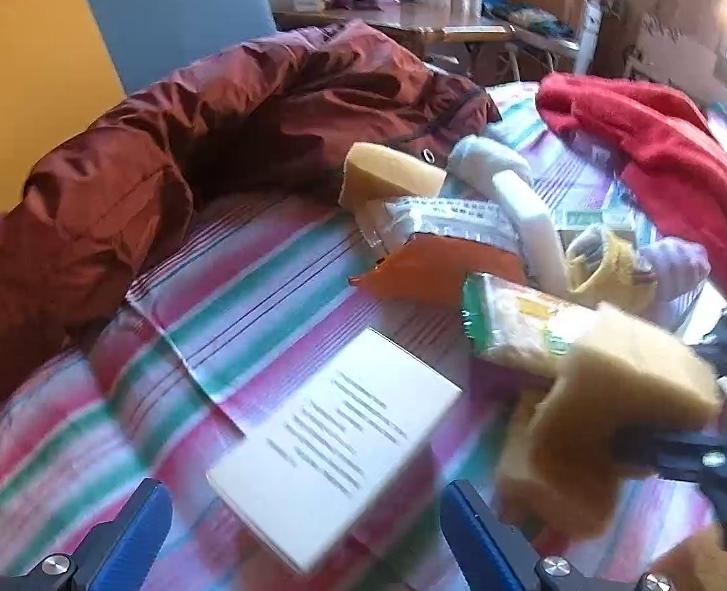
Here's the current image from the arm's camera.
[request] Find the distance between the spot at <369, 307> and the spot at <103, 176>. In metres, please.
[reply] 0.187
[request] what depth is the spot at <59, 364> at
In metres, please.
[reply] 0.210
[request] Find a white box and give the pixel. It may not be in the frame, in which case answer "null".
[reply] <333, 444>
